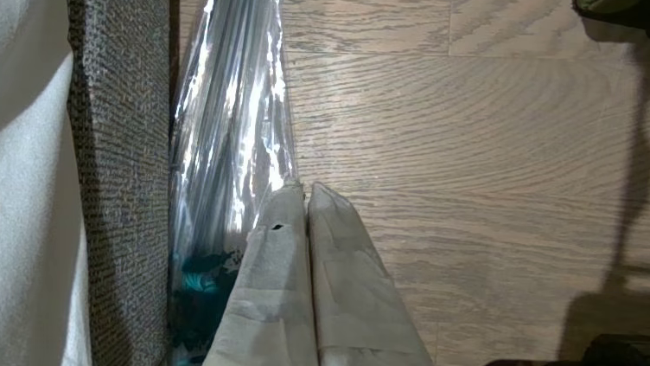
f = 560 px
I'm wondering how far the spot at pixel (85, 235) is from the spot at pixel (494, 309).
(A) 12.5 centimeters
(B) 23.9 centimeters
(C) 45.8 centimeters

C

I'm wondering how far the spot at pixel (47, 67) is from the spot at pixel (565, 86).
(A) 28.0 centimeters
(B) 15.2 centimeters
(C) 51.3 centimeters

C

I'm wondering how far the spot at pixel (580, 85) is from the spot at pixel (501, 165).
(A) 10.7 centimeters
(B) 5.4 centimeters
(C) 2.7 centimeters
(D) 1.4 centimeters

A

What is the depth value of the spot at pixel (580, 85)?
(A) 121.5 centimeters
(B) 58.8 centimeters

B

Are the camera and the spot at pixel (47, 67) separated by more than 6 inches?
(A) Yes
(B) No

A

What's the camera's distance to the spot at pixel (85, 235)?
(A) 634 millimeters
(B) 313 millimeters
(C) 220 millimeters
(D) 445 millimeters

C

